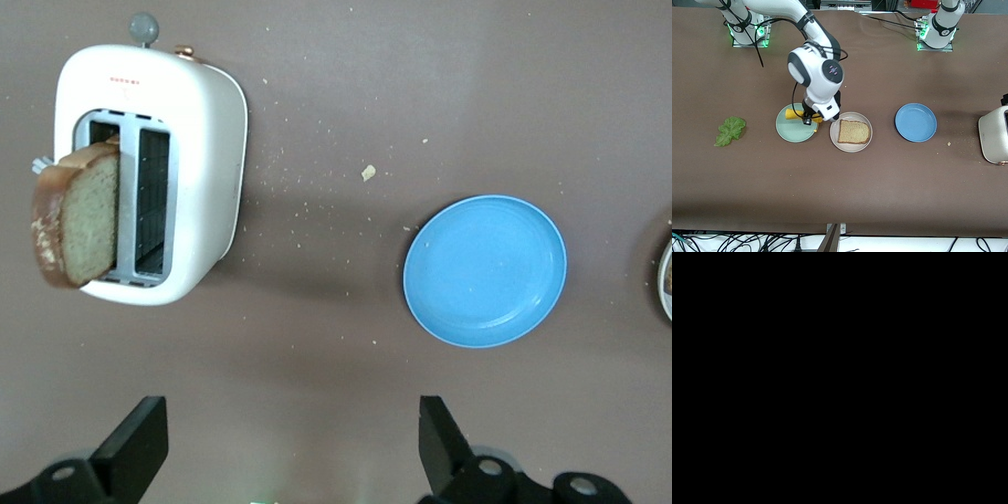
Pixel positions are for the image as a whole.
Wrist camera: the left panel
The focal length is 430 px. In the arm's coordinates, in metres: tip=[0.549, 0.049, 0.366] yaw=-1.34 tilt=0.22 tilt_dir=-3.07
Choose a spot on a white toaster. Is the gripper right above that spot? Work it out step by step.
White toaster: at (202, 139)
Going straight down, the gripper lands at: (323, 201)
Error right in the image ≈ -0.092 m
Error up in the image ≈ 0.086 m
Image right, in the arm's axes = (cos(yaw), sin(yaw)) = (cos(-1.34), sin(-1.34)) = (0.229, -0.973)
Image up, in the arm's axes = (-sin(yaw), cos(yaw)) = (0.973, 0.229)
Move = error right × image right + error up × image up = -0.092 × (0.229, -0.973) + 0.086 × (0.973, 0.229) = (0.063, 0.109) m
New position = tip + move = (0.549, 0.049) + (0.063, 0.109) = (0.612, 0.158) m
Length of the move = √(0.063² + 0.109²) = 0.126 m
Lined up (within 0.02 m)? 0.126 ≥ 0.02, so no
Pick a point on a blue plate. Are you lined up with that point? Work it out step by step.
Blue plate: at (483, 272)
Going straight down, the gripper lands at: (323, 201)
Error right in the image ≈ 0.200 m
Error up in the image ≈ -0.093 m
Image right, in the arm's axes = (cos(yaw), sin(yaw)) = (cos(-1.34), sin(-1.34)) = (0.229, -0.973)
Image up, in the arm's axes = (-sin(yaw), cos(yaw)) = (0.973, 0.229)
Move = error right × image right + error up × image up = 0.200 × (0.229, -0.973) + (-0.093) × (0.973, 0.229) = (-0.045, -0.216) m
New position = tip + move = (0.549, 0.049) + (-0.045, -0.216) = (0.504, -0.167) m
Length of the move = √((-0.045)² + (-0.216)²) = 0.221 m
Lined up (within 0.02 m)? 0.221 ≥ 0.02, so no
